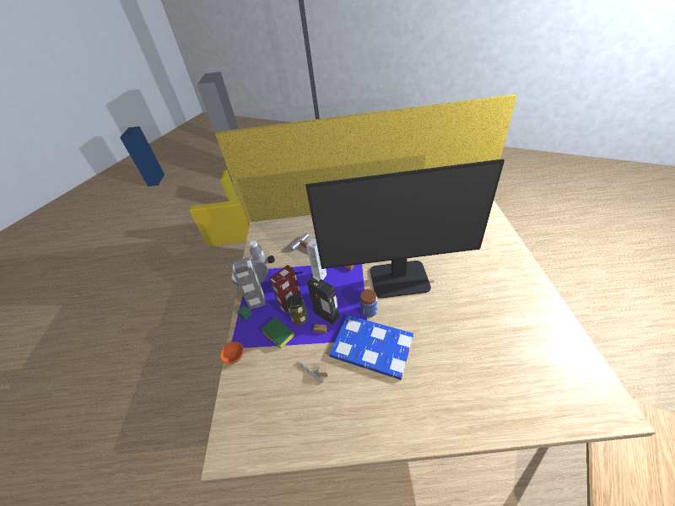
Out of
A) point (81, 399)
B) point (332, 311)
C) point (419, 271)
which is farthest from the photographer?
point (81, 399)

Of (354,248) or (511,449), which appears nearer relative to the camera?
(511,449)

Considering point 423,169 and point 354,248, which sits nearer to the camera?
point 423,169

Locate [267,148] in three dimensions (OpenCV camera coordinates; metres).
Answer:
(-0.302, -0.456, 1.459)

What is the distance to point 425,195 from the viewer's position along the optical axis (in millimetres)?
1078

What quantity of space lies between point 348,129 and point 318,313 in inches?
30.62

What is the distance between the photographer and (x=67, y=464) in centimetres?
162.2

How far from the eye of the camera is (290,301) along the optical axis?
1.189 m

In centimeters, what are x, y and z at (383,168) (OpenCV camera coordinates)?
(21.4, -39.5, 156.7)

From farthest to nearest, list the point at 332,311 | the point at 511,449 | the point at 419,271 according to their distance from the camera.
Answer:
the point at 419,271 → the point at 332,311 → the point at 511,449

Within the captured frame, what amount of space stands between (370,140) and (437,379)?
0.996m

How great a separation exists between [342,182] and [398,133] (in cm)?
58.5

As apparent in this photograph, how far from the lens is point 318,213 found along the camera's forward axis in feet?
3.593

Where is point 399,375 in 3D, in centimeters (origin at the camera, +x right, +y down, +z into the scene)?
(19.5, 38.6, 105.6)

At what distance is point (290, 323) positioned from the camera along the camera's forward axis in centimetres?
125.9

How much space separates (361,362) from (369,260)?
0.371 metres

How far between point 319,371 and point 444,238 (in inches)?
25.05

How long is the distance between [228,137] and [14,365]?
79.53 inches

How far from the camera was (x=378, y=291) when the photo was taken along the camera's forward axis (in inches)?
51.77

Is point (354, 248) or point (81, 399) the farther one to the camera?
point (81, 399)

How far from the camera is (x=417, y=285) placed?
131.7 cm

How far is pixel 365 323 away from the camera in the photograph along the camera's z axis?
120.6cm

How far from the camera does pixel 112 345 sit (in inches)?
82.36
